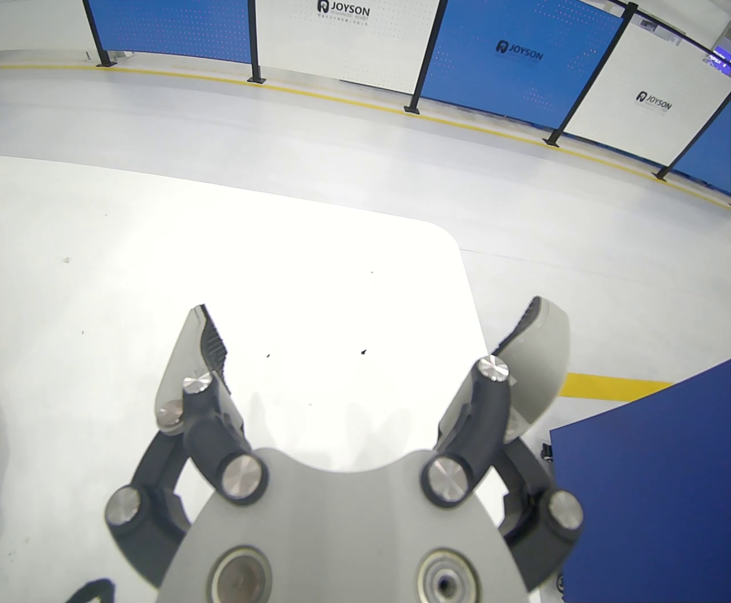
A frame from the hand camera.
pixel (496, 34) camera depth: 200 centimetres
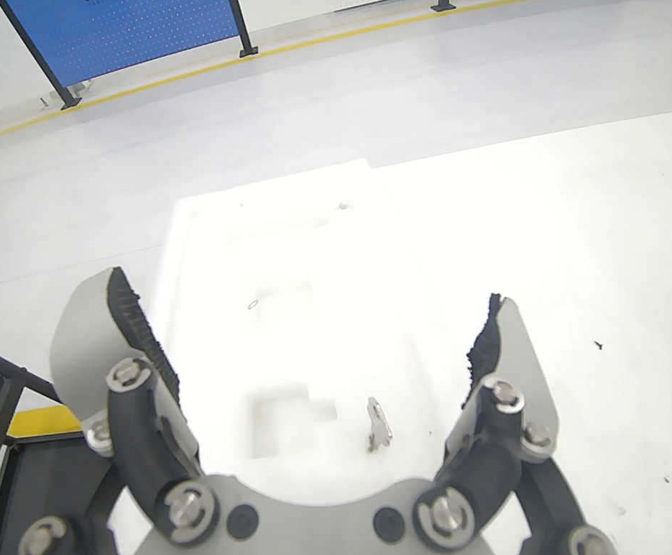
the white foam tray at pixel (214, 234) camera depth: 30 centimetres
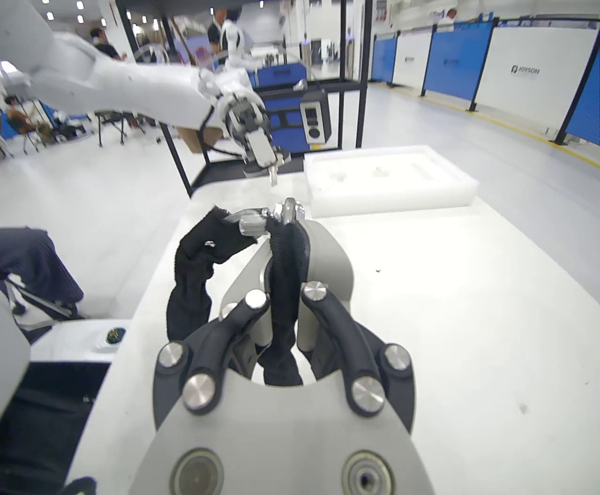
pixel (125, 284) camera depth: 115 centimetres
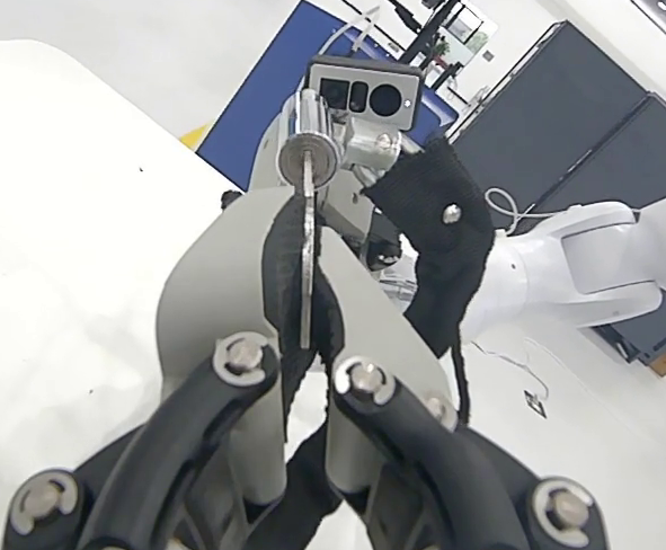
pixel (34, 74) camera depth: 60 centimetres
